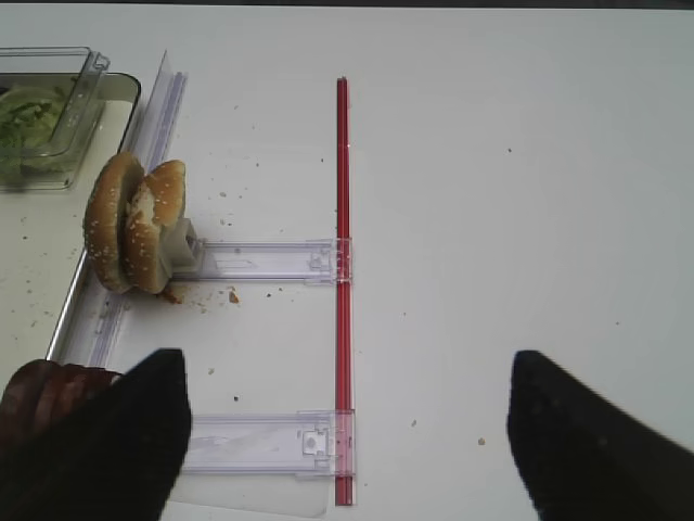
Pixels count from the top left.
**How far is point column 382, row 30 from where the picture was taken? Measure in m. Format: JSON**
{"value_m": 0.538}

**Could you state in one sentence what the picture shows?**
The picture shows a gripper's view of a white work surface with food items along the left side and clear plastic rails beside a red strip.

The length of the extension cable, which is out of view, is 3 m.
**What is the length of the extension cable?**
The extension cable is 3 m long.

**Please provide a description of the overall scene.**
A white work surface is scattered with crumbs and crossed by clear plastic rails and a red strip. On the left are sesame-topped bun pieces, reddish-brown round items and a clear container holding something green and leafy. Two dark gripper fingers extend into the lower part of the view.

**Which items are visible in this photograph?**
Visible are sesame-topped bun pieces, reddish-brown round items, a clear container of green leafy food, clear plastic rails, a red strip, crumbs and dark gripper fingers.

